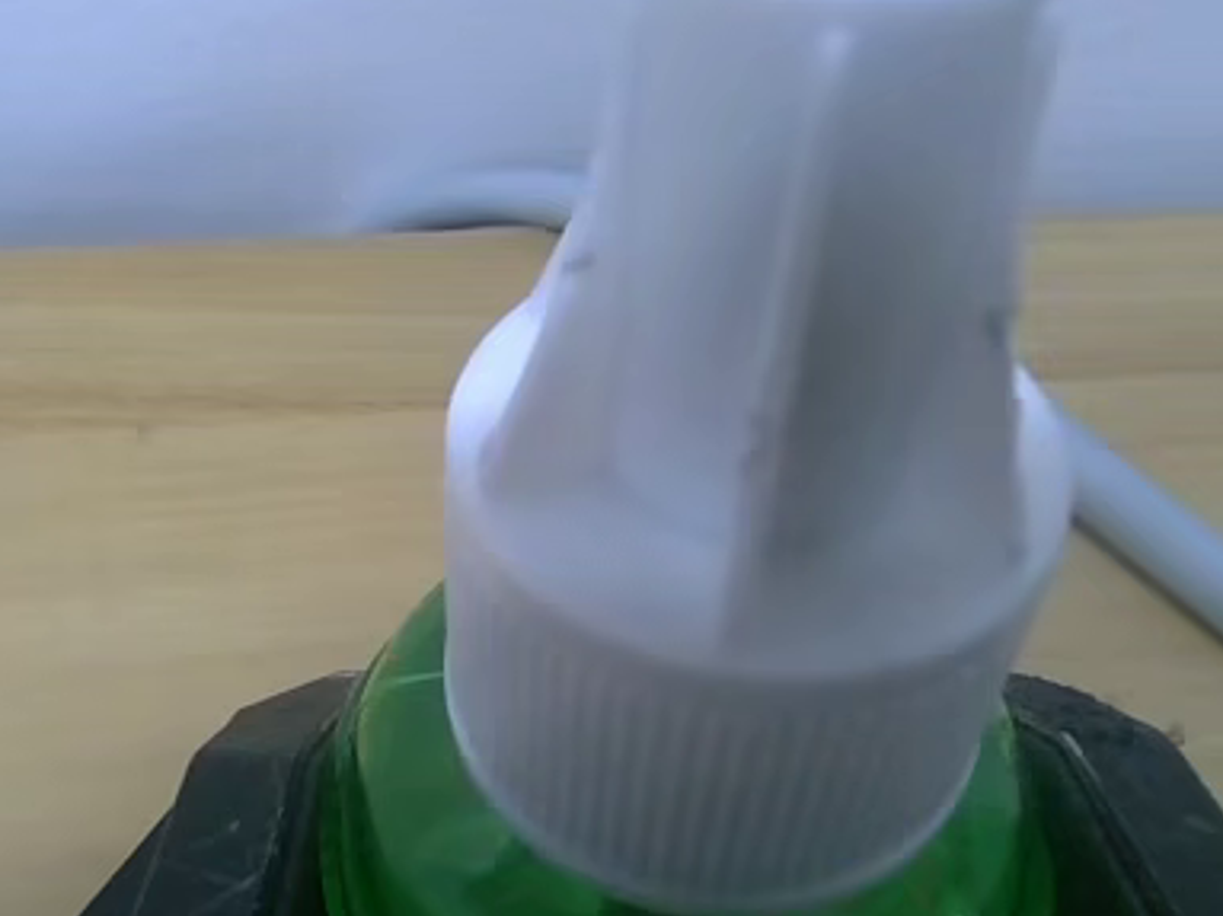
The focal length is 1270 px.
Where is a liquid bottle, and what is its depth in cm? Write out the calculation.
Location: (691, 866)
Edges: (448, 538), (1051, 566)
Size in pixels = sqrt((1051 - 448)^2 + (566 - 538)^2) = 604 px
Actual size: about 2.7 cm
Distance from the camera = focal length * actual size / size in pixels = 1270 * 2.7 / 604 = 5.7 cm
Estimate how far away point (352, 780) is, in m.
0.070
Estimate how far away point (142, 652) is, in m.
0.114
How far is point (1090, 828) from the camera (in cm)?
6.9
